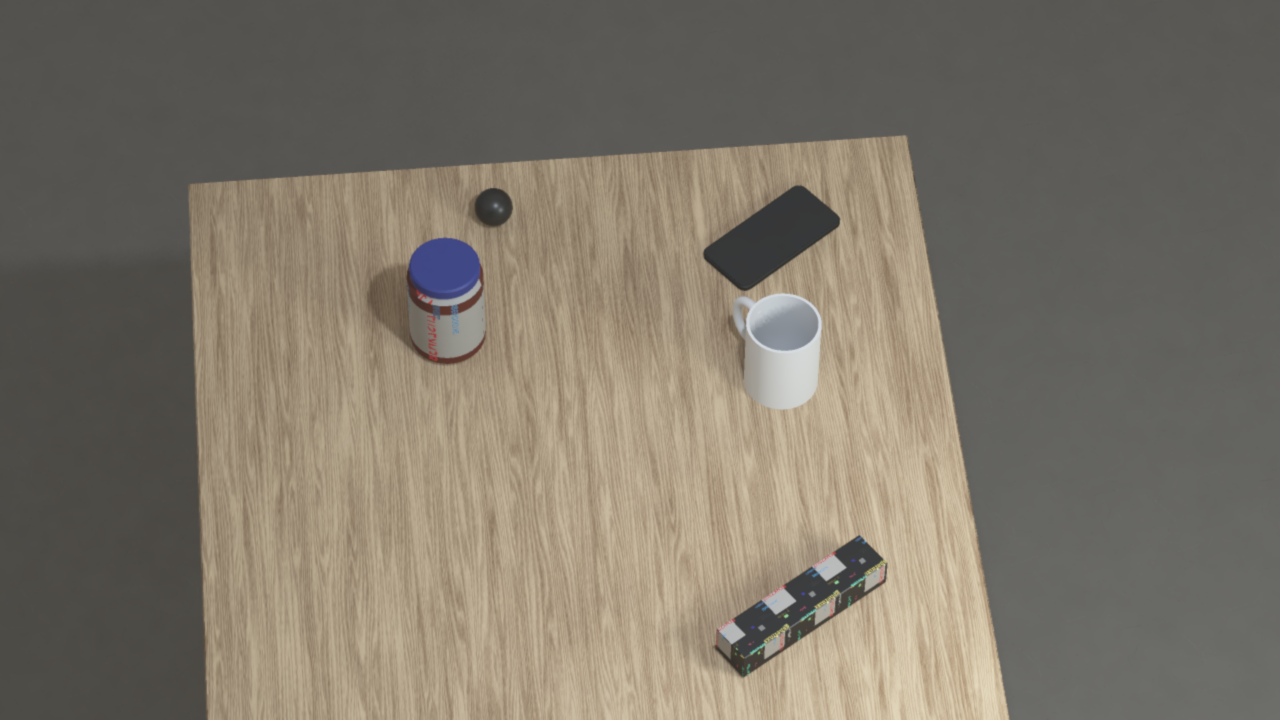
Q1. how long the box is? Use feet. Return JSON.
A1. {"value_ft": 0.6}

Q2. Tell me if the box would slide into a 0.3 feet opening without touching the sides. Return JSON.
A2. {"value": true}

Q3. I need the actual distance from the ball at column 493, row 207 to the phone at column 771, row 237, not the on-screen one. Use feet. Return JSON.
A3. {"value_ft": 1.0}

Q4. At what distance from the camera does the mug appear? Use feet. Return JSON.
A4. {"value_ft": 14.4}

